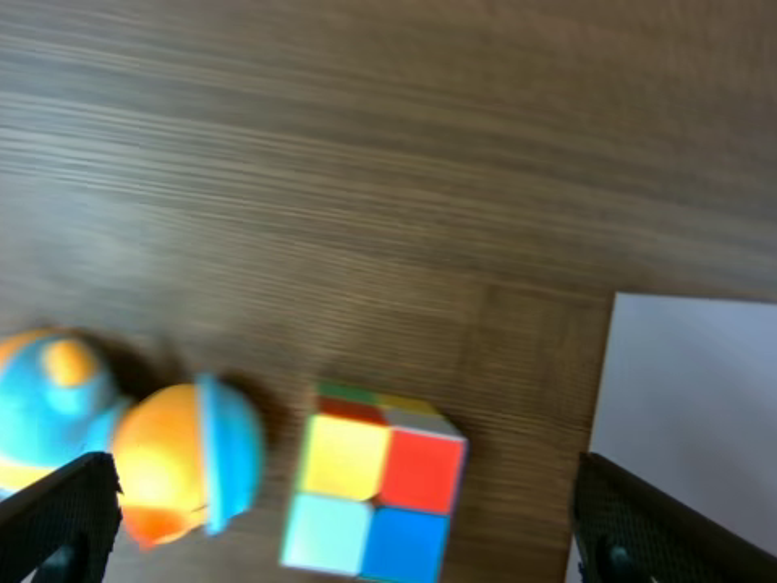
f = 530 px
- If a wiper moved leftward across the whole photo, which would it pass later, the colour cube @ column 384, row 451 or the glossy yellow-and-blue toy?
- The glossy yellow-and-blue toy
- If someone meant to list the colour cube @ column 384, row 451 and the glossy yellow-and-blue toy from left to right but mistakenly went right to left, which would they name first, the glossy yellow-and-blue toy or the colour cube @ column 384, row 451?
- The colour cube
